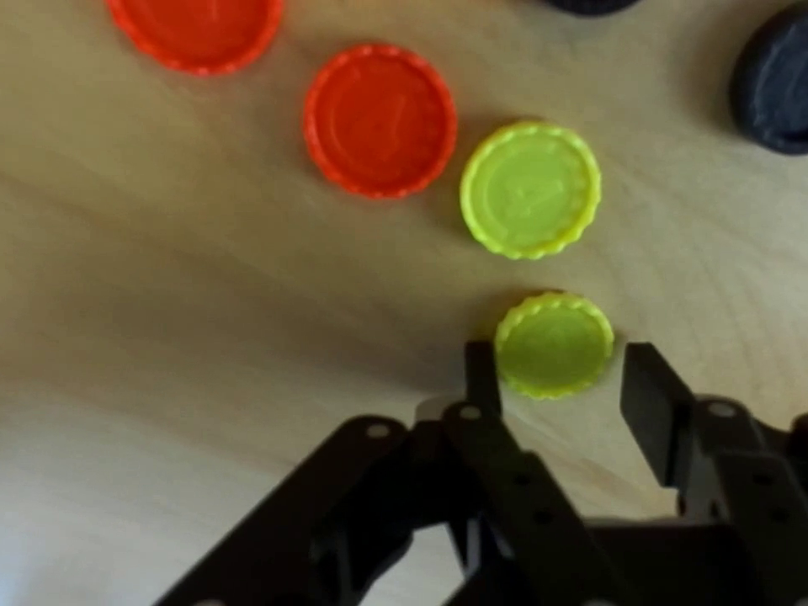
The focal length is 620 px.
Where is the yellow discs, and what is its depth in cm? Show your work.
Position in the image: (555, 348)
Endpoints: (495, 348), (614, 341)
Apparent size = sqrt((614 - 495)**2 + (348 - 341)**2) = 119 px
Physical size ~ 3.2 cm
Depth = focal length * physical size / apparent size = 620 * 3.2 / 119 = 16.7 cm
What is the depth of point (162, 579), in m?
0.212
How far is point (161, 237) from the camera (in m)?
0.145
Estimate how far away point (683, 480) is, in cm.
13.3
